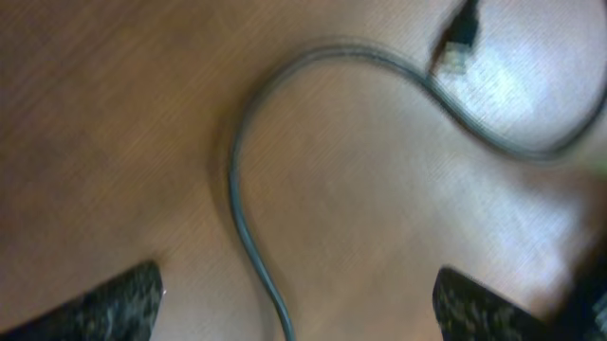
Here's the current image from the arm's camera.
Query: Say whether I should move up or down, in my camera's view, to point at the small plug at <453, 48>.
Result: Up
Query: What's the camera's distance to the small plug at <453, 48>?
Result: 183mm
Query: Lateral shift needed to align the end effector with the small plug at <453, 48>?
Result: 90mm to the right
